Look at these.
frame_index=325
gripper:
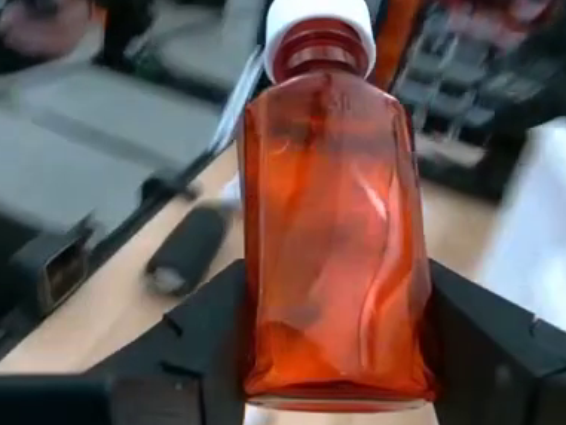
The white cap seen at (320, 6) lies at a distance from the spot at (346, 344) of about 7.8 centimetres.
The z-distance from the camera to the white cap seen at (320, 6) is 11.2 centimetres.
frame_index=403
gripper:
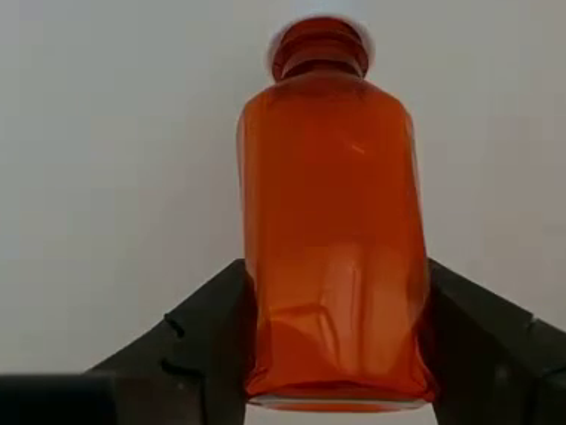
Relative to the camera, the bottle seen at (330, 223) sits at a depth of 8.5 centimetres.
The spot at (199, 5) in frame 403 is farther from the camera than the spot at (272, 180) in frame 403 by 8.8 centimetres.
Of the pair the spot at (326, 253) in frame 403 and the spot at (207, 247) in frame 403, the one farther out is the spot at (207, 247) in frame 403.
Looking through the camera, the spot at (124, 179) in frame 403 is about 17.1 centimetres away.
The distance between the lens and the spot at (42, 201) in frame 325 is 179.7 centimetres.
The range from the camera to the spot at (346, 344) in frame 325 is 7.8 centimetres.
